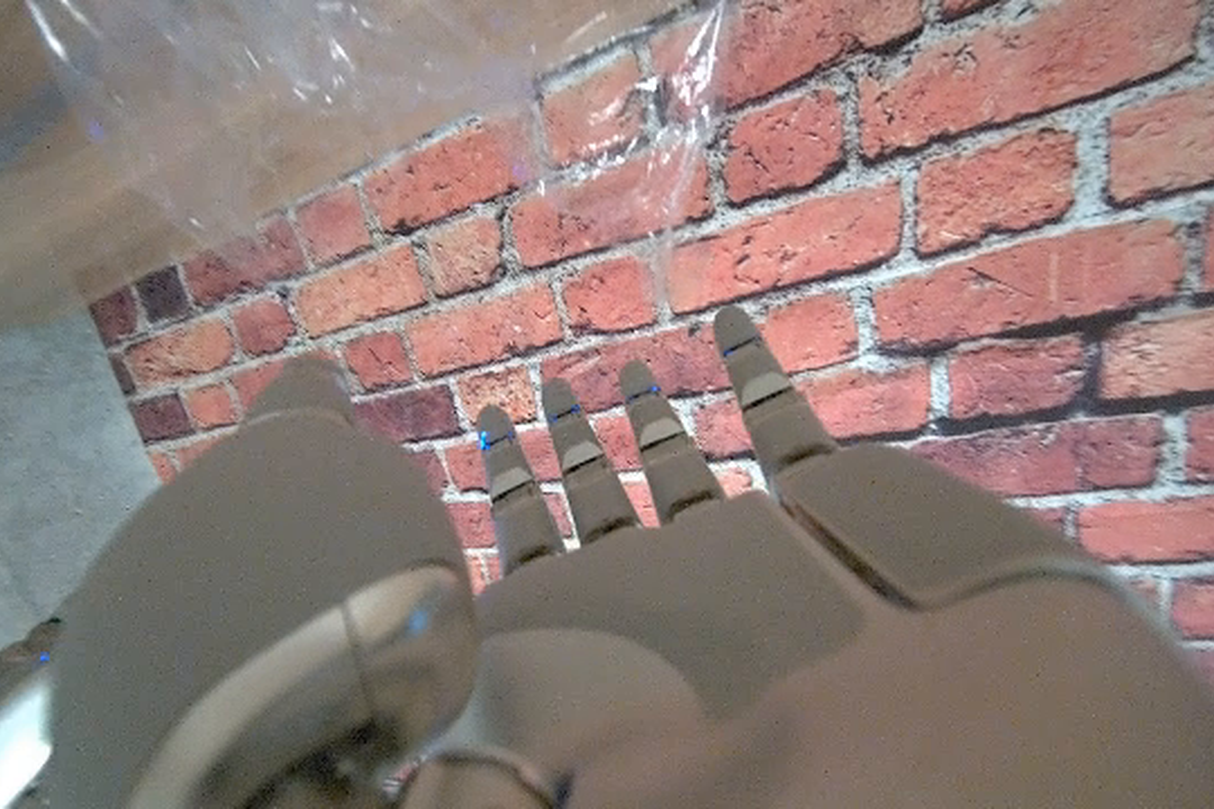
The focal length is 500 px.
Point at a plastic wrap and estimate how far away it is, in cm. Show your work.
Location: (239, 97)
Edges: (84, 122), (709, 122)
Size in the image = 709 − 84 = 625 px
Real size ≈ 40.5 cm
Distance = focal length × real size / size in the image = 500 × 40.5 / 625 = 32.4 cm
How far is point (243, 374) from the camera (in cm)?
63.8
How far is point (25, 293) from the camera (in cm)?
53.5
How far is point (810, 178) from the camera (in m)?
0.385
